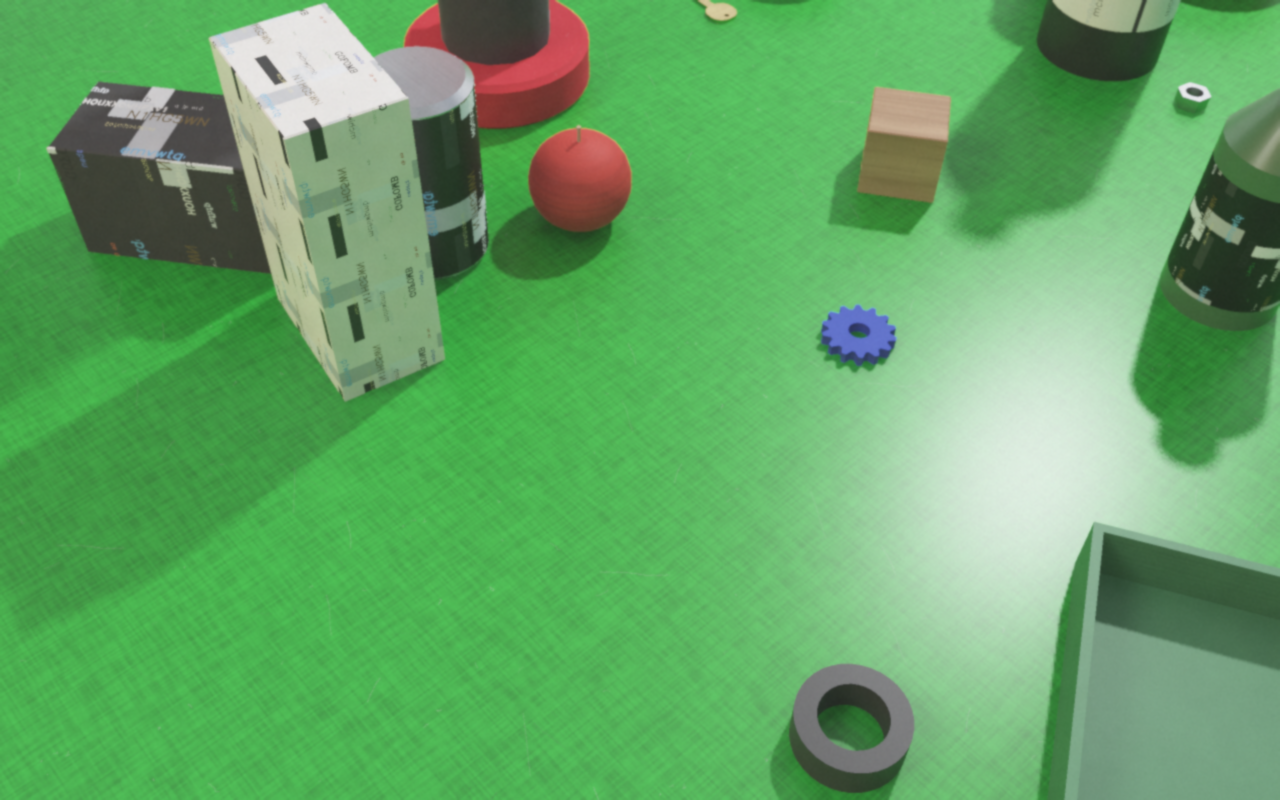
Please compare the nut located at (1192, 98) and the box located at (334, 194) and say which is nearer to the camera. The box.
Work out how far the gear located at (855, 346) is from the camera's viewpoint. 719 millimeters.
How far is point (759, 502) from where the picture was taken? 653 millimeters.
Say the depth of point (574, 177). 749 millimeters.
Estimate the distance that separates the nut located at (1192, 98) and the box located at (334, 194). 606 millimeters.
Give the range difference of point (889, 167) relative to point (617, 666). 215 millimeters.
Based on this photo, what's the distance between point (617, 666) and the gear located at (855, 346)? 241 millimeters.
